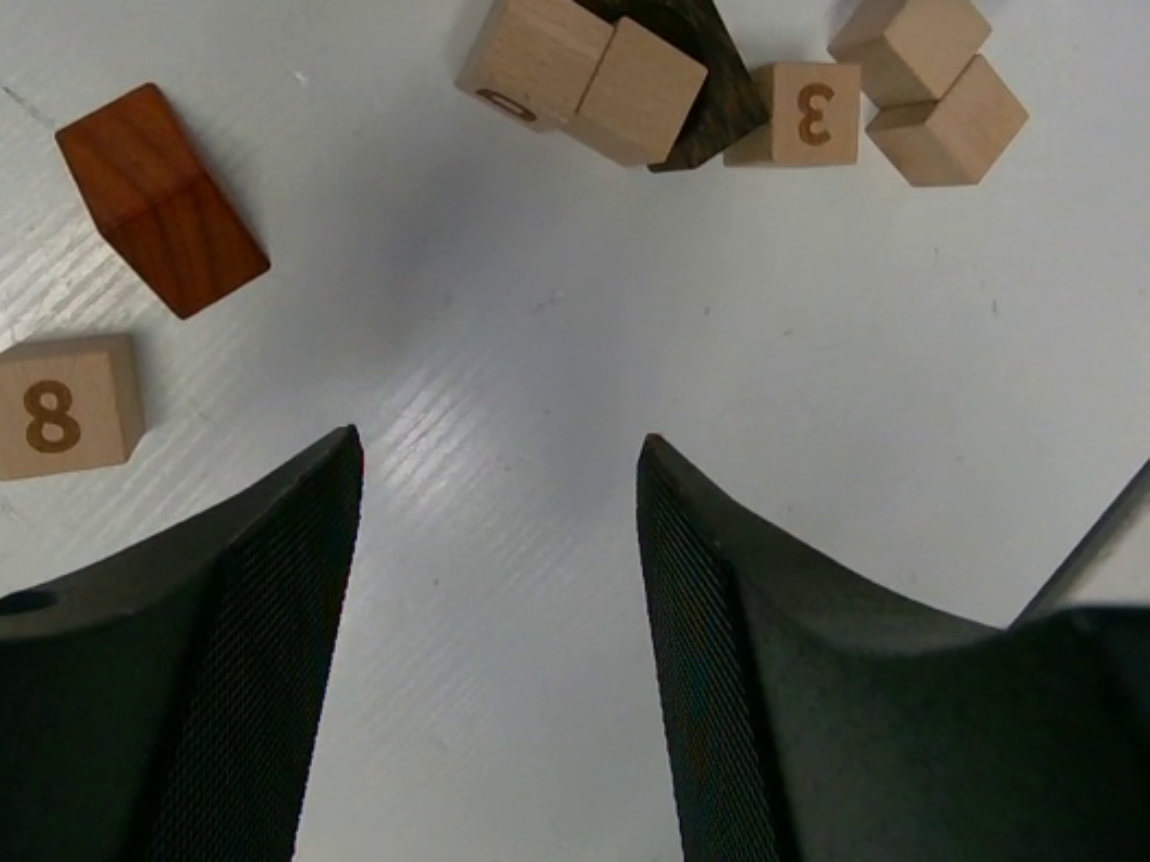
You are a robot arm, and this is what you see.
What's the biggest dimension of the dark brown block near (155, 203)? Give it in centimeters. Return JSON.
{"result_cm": 6}

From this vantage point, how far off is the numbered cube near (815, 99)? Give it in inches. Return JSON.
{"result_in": 10}

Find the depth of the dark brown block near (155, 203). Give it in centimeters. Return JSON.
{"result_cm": 21}

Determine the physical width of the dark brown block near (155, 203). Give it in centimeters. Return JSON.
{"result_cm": 3}

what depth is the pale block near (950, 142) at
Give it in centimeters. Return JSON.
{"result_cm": 27}

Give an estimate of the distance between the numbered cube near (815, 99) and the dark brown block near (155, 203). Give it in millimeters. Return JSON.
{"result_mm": 185}

